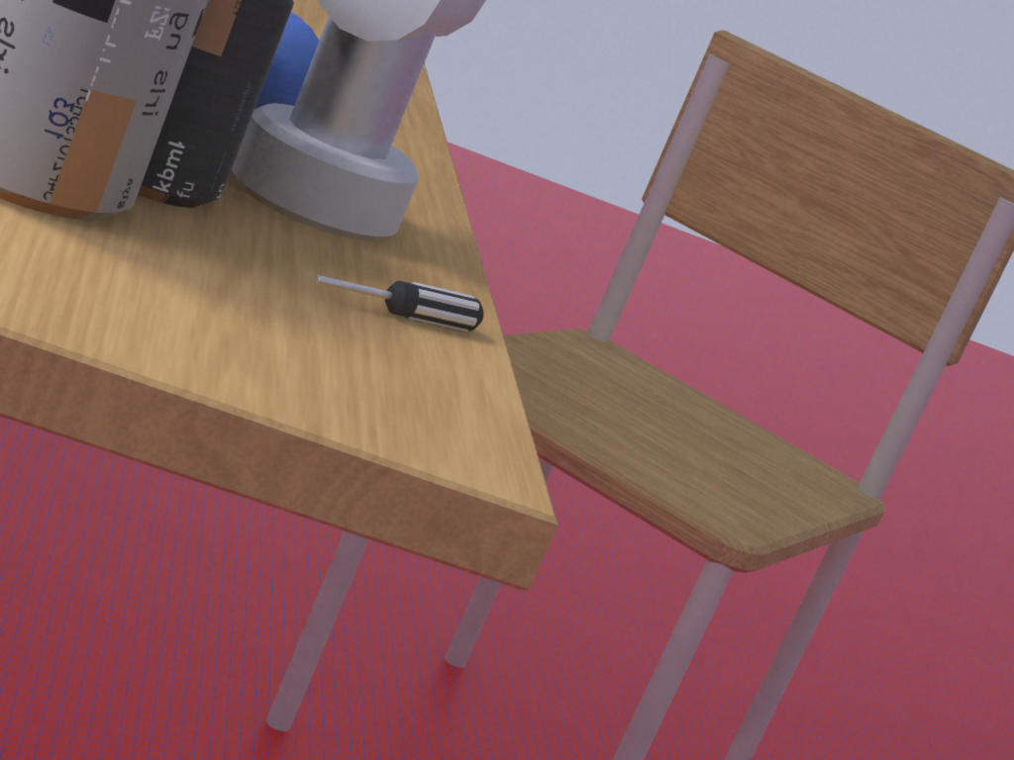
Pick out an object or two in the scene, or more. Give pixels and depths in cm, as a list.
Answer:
- screwdriver (422,303): 87.9 cm

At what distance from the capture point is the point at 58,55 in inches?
31.33

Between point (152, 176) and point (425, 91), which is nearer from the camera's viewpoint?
point (152, 176)

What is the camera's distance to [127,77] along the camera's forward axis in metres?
0.808

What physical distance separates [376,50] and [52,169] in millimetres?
191

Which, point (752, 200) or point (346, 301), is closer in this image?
point (346, 301)

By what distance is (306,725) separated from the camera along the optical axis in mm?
2364

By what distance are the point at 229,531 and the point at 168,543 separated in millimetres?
123

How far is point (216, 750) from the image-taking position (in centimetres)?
223.6

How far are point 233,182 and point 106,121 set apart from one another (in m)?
0.167

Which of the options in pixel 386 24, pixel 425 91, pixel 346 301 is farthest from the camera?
pixel 425 91

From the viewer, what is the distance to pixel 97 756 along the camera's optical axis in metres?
2.133

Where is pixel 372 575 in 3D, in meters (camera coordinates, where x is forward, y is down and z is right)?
(2.817, 0.259, -0.178)

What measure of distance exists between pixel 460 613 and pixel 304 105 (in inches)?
74.88

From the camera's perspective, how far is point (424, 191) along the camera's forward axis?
1.112m

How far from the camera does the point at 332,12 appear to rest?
0.939 metres

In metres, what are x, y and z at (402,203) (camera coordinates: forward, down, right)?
(0.978, -0.081, -0.048)

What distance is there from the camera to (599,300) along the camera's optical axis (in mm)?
4688
